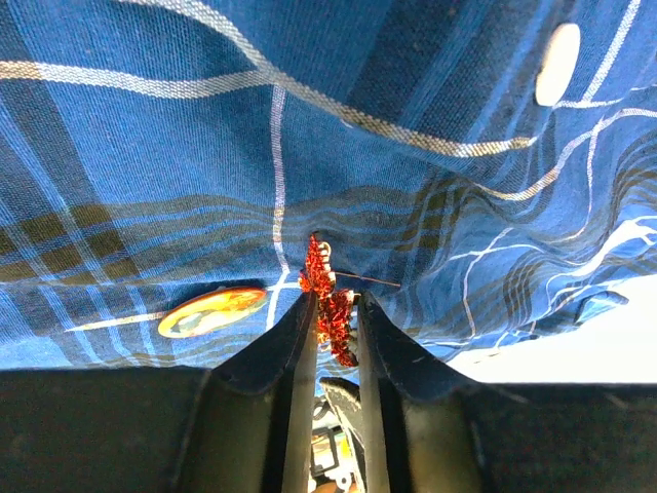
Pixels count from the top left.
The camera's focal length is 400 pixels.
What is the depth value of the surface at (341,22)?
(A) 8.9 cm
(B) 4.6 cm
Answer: (B)
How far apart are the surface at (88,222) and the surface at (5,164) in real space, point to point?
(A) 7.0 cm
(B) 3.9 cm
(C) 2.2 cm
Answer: (C)
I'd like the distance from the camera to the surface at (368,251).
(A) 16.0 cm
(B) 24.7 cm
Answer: (A)
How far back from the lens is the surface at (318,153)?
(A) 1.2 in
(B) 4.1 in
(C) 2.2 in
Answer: (B)
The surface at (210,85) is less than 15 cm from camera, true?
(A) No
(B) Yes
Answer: (B)
